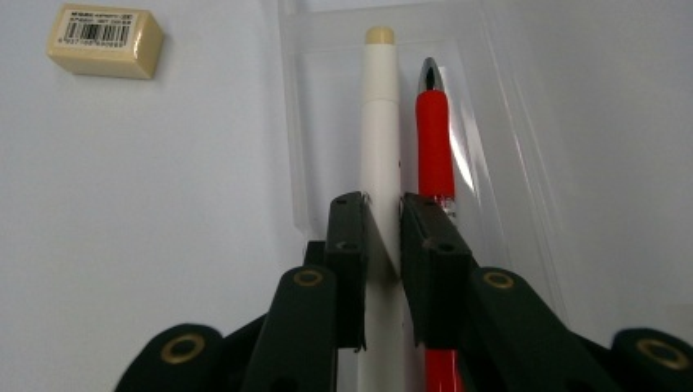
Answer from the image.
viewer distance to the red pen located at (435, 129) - 5 in
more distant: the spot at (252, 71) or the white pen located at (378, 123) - the spot at (252, 71)
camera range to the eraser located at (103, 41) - 5 in
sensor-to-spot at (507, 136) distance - 5 in
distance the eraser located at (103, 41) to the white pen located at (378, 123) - 4 in
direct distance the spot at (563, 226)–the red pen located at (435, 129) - 2 in
